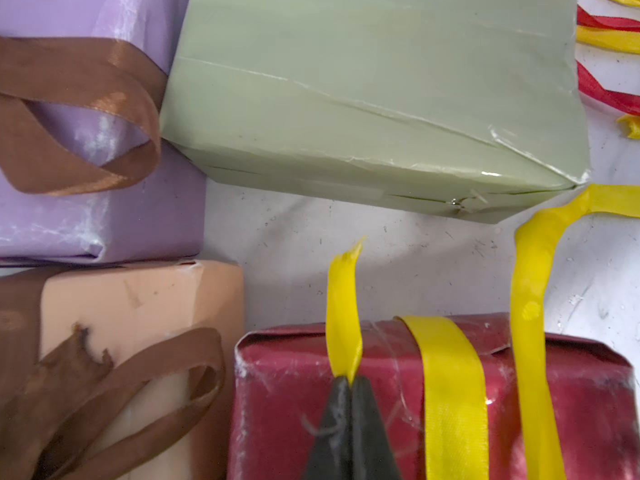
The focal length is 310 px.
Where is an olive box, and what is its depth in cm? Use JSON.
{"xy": [375, 69], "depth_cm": 12.6}
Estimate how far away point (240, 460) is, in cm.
9.3
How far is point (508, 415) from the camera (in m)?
0.10
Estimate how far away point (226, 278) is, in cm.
14.1
